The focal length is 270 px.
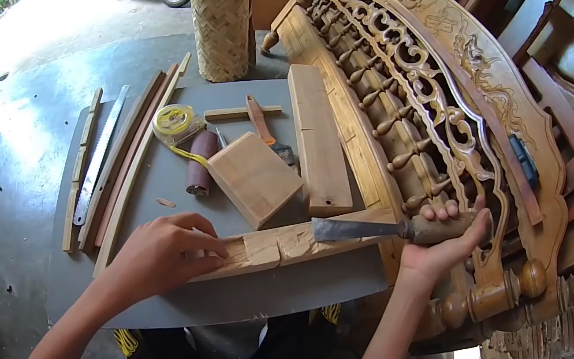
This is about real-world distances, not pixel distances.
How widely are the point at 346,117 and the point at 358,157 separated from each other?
0.138 metres

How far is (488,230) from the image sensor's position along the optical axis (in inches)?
9.17

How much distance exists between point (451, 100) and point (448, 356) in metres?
0.881

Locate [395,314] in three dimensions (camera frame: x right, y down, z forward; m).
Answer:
(0.133, 0.152, 0.271)

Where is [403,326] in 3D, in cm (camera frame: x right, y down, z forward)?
(14.3, 16.4, 26.1)

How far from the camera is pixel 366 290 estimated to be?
317mm

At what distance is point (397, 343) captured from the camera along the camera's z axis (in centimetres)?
26.2

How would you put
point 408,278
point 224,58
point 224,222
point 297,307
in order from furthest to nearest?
point 224,58
point 224,222
point 297,307
point 408,278

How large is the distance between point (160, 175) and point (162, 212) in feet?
0.191

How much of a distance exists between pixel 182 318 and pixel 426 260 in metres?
0.276

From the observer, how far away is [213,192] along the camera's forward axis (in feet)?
1.147

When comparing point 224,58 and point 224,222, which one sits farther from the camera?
point 224,58

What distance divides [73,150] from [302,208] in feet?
1.247

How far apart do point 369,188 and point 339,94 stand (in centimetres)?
31.8

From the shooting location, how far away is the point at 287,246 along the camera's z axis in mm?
295

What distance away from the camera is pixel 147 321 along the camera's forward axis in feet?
0.820

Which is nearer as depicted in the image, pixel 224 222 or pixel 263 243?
pixel 263 243

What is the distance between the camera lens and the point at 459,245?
23.8cm

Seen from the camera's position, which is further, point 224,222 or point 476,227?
point 224,222

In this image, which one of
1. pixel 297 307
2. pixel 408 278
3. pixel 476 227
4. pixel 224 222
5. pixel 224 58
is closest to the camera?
pixel 476 227

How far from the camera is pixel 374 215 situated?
325 mm

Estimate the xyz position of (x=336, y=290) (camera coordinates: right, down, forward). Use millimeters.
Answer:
(65, 135, 312)

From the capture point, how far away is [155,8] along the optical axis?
200.0cm
